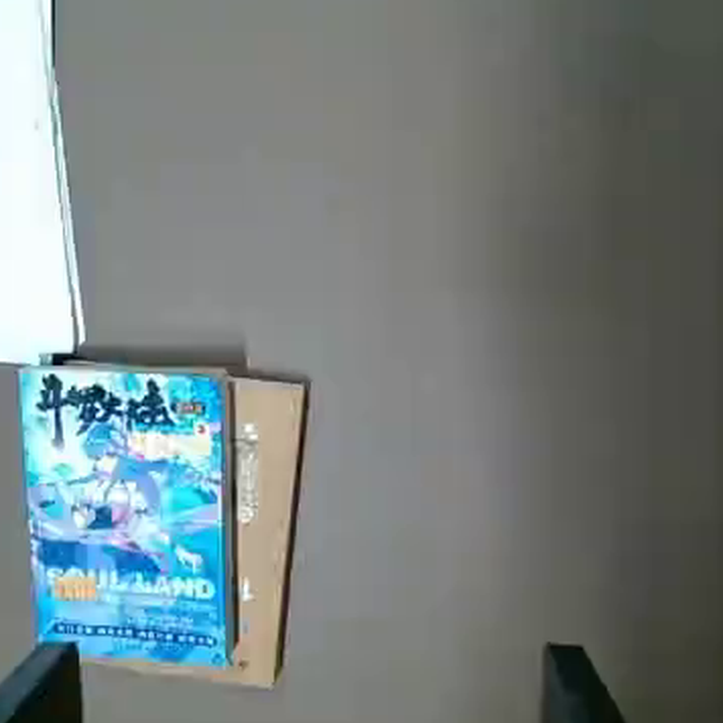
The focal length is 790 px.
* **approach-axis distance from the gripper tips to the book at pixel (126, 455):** 38 cm
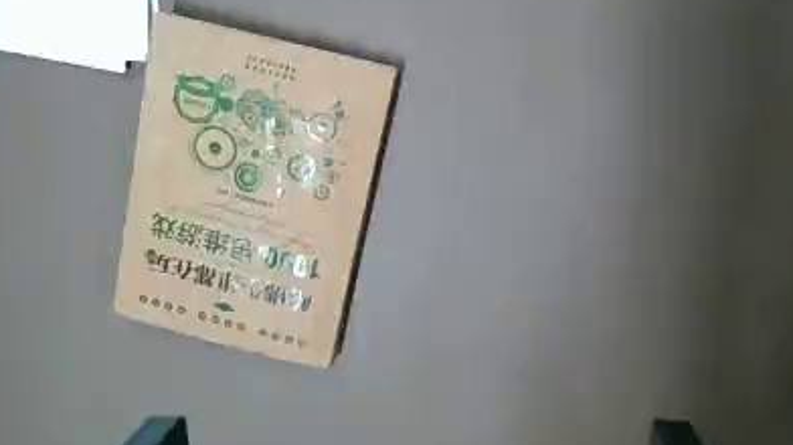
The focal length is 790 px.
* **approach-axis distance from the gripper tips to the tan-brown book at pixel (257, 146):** 40 cm
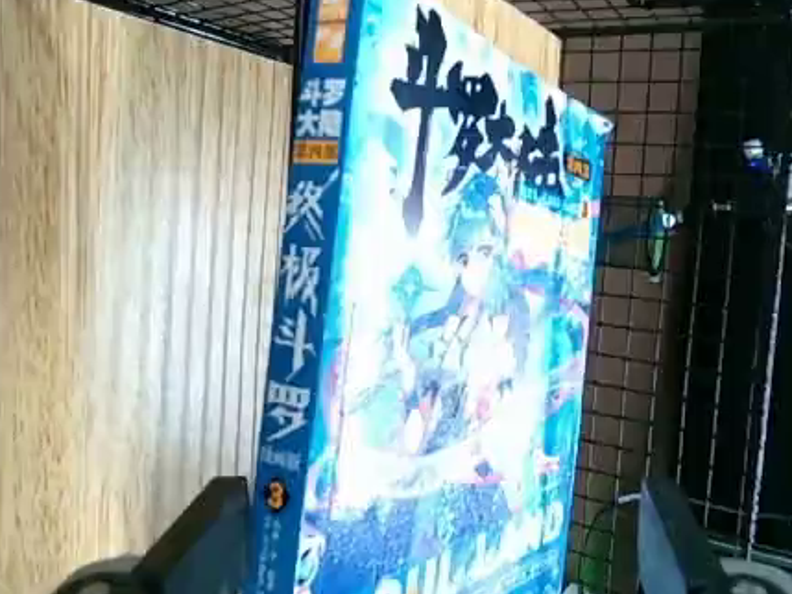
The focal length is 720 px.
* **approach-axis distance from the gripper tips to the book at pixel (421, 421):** 3 cm
